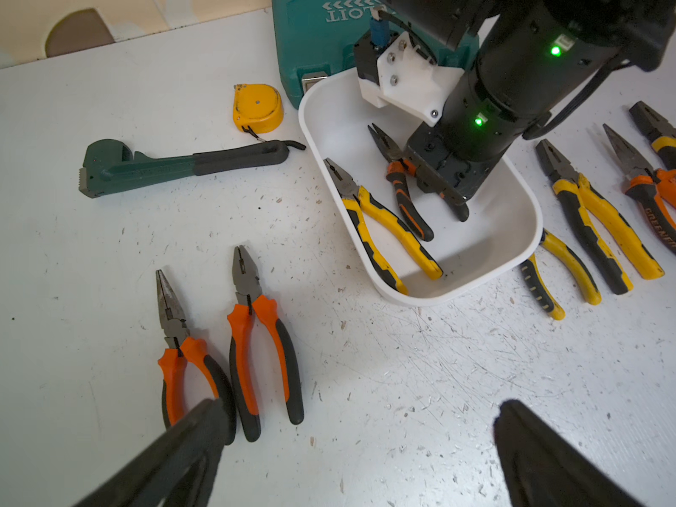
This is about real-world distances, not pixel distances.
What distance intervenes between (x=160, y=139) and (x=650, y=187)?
56.8 centimetres

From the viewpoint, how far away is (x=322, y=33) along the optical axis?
341 millimetres

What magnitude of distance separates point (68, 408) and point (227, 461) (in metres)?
0.151

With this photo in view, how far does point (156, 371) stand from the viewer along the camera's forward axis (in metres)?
0.278

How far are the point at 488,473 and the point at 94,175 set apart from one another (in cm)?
47.3

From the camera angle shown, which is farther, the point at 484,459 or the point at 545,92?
the point at 484,459

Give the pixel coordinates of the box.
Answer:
[484,250]

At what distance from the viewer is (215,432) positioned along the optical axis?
93 millimetres

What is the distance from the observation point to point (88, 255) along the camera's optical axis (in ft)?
1.061

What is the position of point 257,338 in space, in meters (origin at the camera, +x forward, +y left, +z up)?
(0.281, 0.075, -0.076)

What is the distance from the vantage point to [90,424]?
0.873ft

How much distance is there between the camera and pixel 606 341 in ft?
0.823

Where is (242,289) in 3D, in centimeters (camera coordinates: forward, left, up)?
(28.0, 9.0, -3.2)

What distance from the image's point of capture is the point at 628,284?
252 millimetres

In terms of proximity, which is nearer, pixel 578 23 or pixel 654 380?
pixel 578 23

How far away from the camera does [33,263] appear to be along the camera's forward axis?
0.325 metres

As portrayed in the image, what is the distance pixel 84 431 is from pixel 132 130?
31.2 cm

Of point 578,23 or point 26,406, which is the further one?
point 26,406

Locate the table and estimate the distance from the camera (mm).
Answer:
[87, 263], 320 mm
